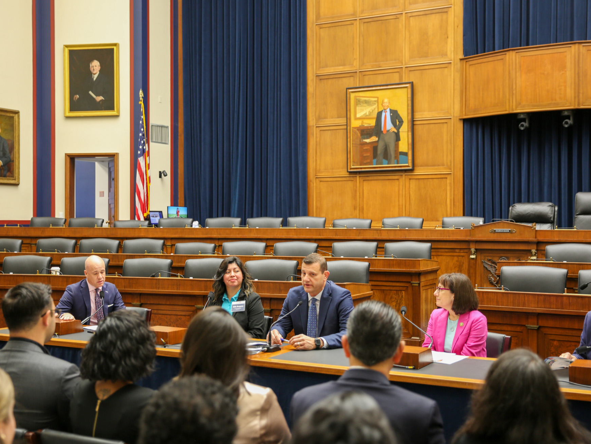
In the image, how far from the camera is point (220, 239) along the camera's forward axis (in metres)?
7.11

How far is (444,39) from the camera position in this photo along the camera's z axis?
30.1 feet

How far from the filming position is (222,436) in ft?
3.42

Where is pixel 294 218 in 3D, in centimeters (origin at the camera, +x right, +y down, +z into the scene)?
(-1, -4, 755)

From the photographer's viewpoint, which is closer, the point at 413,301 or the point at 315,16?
the point at 413,301

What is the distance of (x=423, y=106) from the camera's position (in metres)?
9.28

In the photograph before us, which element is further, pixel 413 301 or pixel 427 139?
pixel 427 139

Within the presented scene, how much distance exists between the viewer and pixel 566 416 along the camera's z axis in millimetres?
1405

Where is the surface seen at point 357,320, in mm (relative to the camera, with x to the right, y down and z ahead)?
(176, 278, 1652)

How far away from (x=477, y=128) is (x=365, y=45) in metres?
2.34

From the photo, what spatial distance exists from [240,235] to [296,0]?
5252mm

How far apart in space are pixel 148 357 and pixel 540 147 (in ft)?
26.7

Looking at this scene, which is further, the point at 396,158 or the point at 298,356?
the point at 396,158

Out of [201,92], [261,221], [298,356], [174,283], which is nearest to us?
[298,356]

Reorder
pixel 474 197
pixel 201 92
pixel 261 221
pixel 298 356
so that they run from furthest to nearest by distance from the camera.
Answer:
pixel 201 92 > pixel 474 197 > pixel 261 221 > pixel 298 356

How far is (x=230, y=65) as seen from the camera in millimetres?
10855

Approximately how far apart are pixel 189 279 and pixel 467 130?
5872 millimetres

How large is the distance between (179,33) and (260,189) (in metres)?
3.44

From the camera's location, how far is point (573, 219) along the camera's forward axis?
26.0ft

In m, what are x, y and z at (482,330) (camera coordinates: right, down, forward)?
(1.03, 0.60, 3.22)

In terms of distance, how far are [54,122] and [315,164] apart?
4676 mm

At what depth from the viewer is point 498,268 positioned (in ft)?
18.2

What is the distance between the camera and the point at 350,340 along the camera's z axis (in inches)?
64.5
